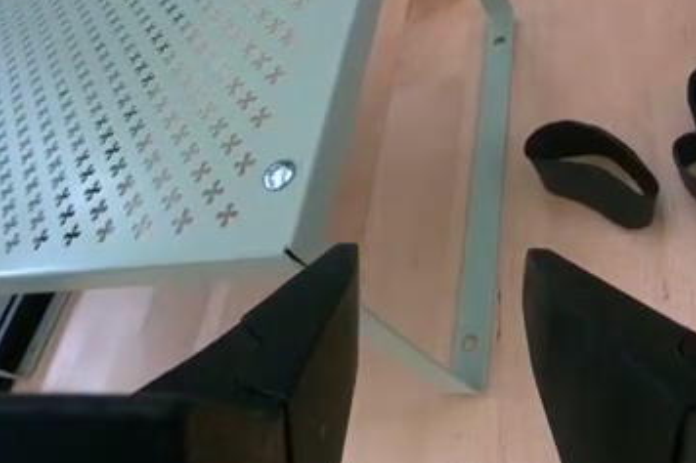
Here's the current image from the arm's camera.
offset fingertips→the pale green box at <139, 81>, gripper frame, all three axes
Use m.
=> 0.099 left / 0.004 up / 0.135 forward
